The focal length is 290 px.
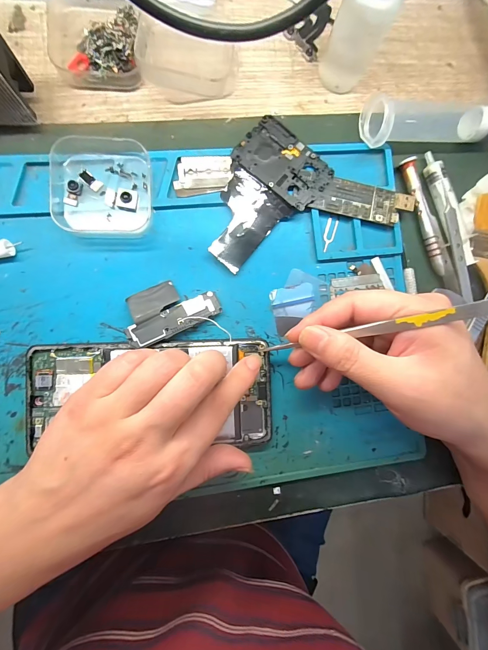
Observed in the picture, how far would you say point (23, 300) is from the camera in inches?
7.90

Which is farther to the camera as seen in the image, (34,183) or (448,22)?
(448,22)

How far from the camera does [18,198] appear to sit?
0.663 feet

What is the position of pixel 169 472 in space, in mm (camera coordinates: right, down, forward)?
(-39, 77, 153)

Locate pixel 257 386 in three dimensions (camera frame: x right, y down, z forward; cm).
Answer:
(1.0, 4.4, 21.2)

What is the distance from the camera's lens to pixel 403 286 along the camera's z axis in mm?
230

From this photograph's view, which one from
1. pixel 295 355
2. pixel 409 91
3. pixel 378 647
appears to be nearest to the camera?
pixel 295 355

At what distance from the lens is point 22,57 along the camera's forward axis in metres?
0.210

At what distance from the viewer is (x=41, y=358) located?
0.643 feet

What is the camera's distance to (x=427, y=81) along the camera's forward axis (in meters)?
0.244

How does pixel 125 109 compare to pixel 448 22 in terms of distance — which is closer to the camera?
pixel 125 109

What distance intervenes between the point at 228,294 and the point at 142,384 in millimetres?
93

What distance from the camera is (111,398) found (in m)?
0.154

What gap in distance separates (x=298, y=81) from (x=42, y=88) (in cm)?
19.0

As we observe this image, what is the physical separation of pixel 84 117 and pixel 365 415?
0.304m

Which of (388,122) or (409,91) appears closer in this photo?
(388,122)

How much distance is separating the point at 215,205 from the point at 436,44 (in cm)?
23.6

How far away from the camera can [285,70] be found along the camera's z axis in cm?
23.3

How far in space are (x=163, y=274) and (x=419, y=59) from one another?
0.277m

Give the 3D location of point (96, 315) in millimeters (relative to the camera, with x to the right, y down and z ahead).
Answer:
(-104, -7, 207)

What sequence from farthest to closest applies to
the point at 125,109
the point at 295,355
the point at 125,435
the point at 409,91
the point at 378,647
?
1. the point at 378,647
2. the point at 409,91
3. the point at 125,109
4. the point at 295,355
5. the point at 125,435

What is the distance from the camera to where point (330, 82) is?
22.8 cm

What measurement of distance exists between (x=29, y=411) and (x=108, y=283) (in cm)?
9.9
